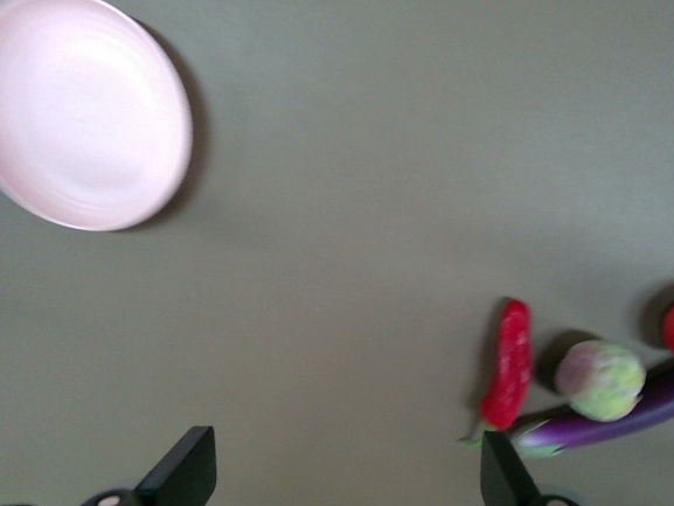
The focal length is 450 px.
Up or down relative to the camera picture to get the arm pointing at the plate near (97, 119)?
Answer:
up
How far ahead along the tool axis is the plate from the TCP? (in cm) No need to be exact.
Answer:
26 centimeters
How far forward of the tool tip is the red chili pepper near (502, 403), along the tool axis? (in cm) No need to be exact.
Answer:
29 centimeters
Measure the sideways offset of the red chili pepper from the jaws. (in cm) No need to be exact.
Answer:
right: 14 centimeters
